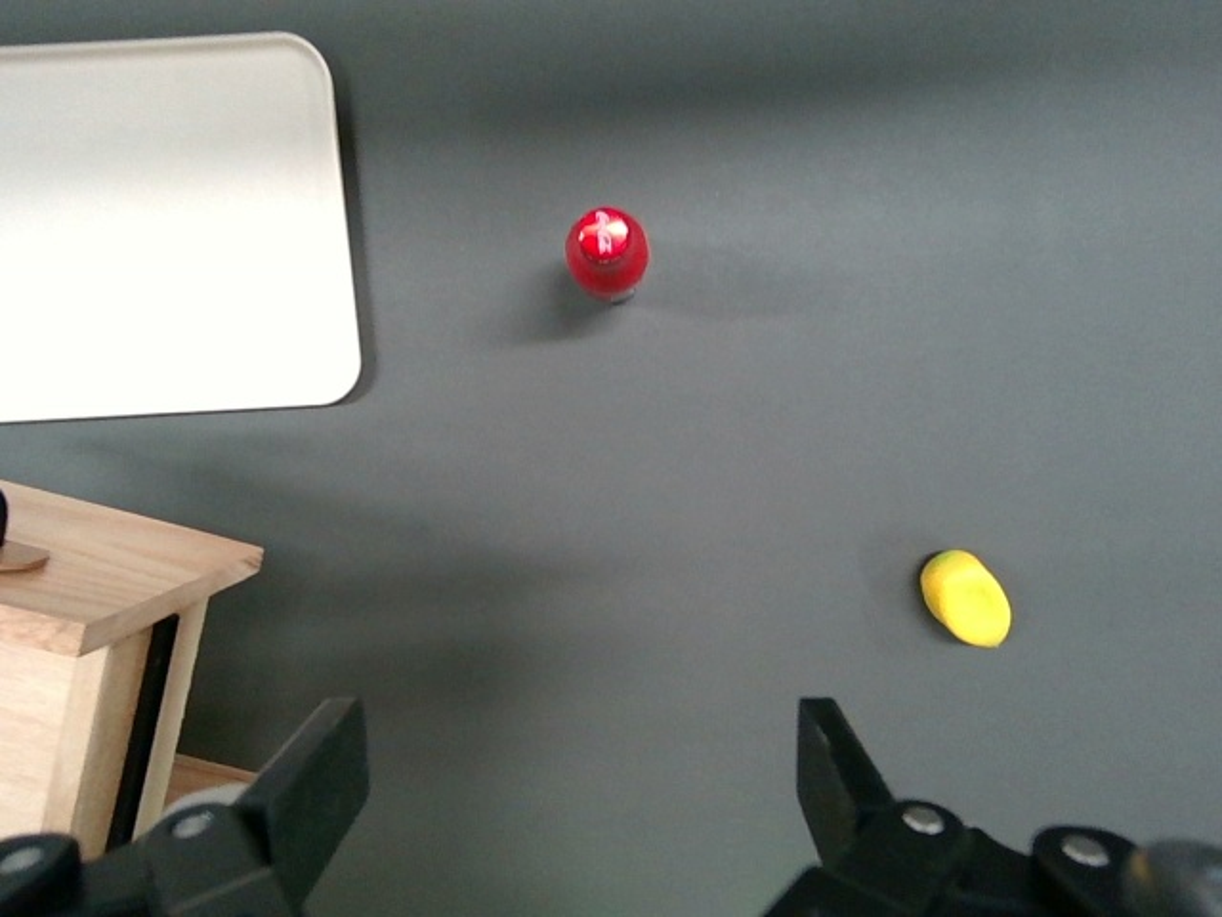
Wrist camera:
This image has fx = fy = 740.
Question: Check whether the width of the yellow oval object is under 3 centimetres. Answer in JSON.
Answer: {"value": false}

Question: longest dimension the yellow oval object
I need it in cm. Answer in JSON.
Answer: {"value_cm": 8.2}

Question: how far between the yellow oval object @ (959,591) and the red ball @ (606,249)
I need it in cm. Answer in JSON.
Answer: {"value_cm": 39.0}

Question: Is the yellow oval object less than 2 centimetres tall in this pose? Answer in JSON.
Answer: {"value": false}

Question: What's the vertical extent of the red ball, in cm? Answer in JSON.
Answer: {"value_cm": 18.4}

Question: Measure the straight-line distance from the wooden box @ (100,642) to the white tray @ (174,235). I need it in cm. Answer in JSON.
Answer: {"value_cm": 36.7}

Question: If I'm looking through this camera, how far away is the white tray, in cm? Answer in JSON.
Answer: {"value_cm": 56.1}

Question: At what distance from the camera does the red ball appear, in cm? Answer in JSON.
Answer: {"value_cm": 39.6}

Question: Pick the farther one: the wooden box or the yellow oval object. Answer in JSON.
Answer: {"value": "yellow oval object"}

